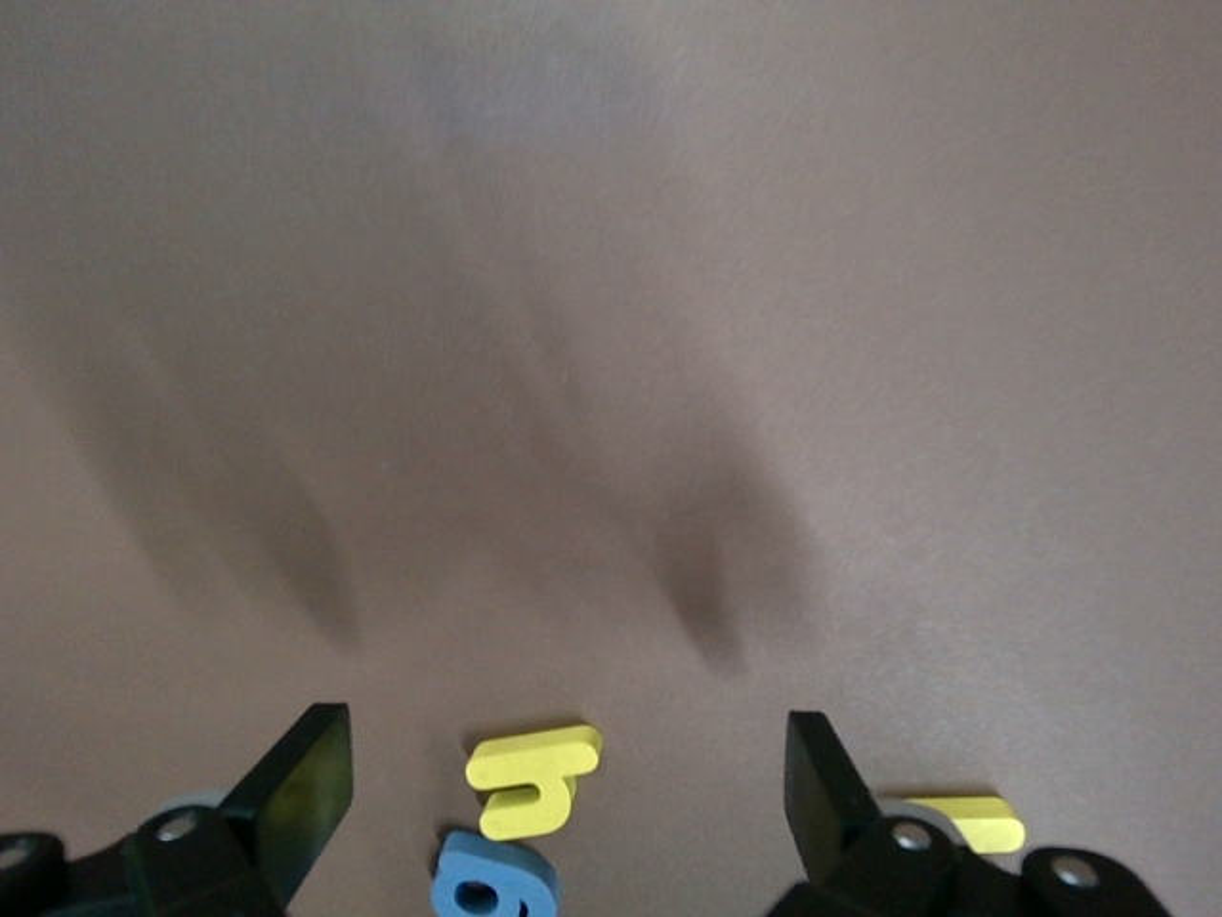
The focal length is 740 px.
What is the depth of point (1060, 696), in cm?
17.6
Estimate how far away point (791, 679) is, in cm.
18.0
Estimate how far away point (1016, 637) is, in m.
0.174
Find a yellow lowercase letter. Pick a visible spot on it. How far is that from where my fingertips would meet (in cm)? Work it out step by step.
Where the fingertips would meet: at (570, 746), depth: about 16.4 cm
Yellow lowercase letter: at (533, 780), depth: about 18.1 cm
Ahead = object depth - fingertip depth = 18.1 - 16.4 = 1.7 cm
Right of the fingertips: about -1.0 cm
Down from the fingertips: about 1.5 cm
Distance = sqrt(ahead^2 + right^2 + down^2) = sqrt(1.7^2 + (-1.0)^2 + 1.5^2) = 2.5 cm
